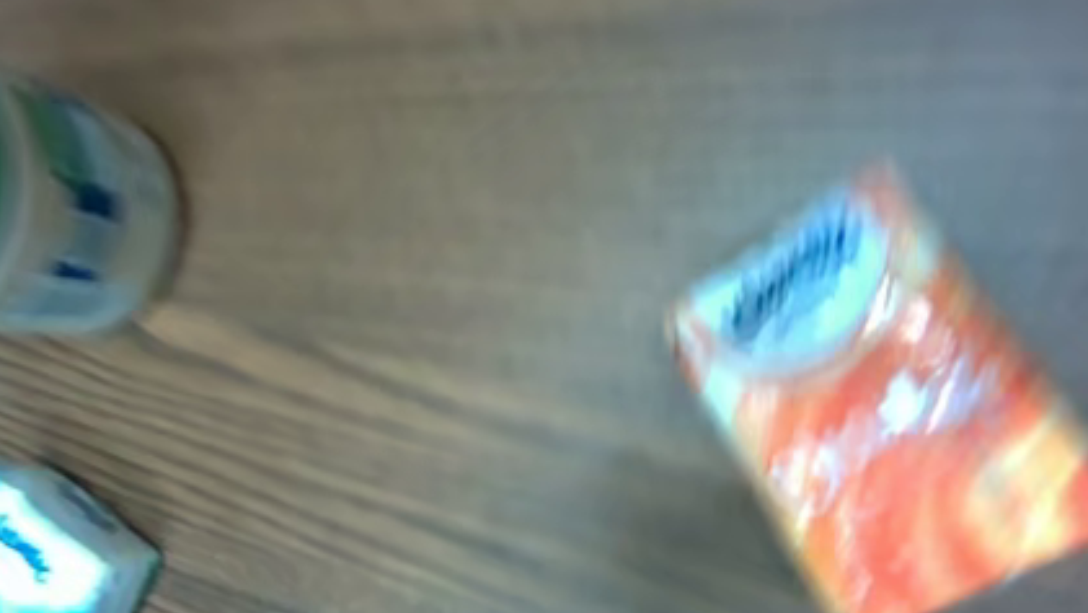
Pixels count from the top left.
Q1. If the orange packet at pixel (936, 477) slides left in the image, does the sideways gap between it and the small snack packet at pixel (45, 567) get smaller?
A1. yes

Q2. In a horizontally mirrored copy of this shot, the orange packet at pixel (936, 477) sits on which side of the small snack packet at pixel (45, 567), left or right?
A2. left

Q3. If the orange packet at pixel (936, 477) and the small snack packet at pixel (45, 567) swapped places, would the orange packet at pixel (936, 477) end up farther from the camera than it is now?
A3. yes

